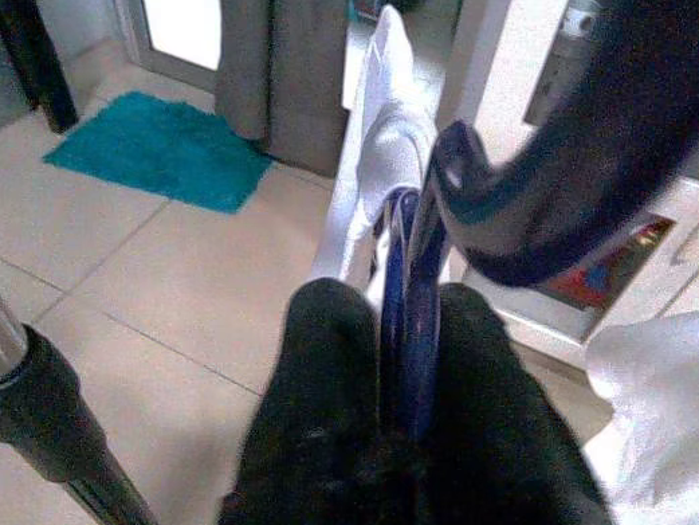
Q: What's the depth to point (238, 214)? Answer in millimeters. No need to be exact. Tell me briefly.
A: Along the camera's viewing axis, point (238, 214) is 1200 millimetres out.
Q: What is the depth value of point (318, 85)? Answer in millimeters. No need to be exact. Tell me briefly.
A: The camera sees point (318, 85) at a depth of 1068 millimetres.
Q: I need the actual distance from point (299, 35) to point (307, 26), not the on-screen one. Answer in millimeters. No need to be exact. Tell me briefly.
A: The 3D distance between point (299, 35) and point (307, 26) comes to 25 millimetres.
Q: Which of point (396, 424) and point (299, 35) is the camera farther from? Tell me briefly.
A: As for point (396, 424) and point (299, 35), the farther away is point (299, 35).
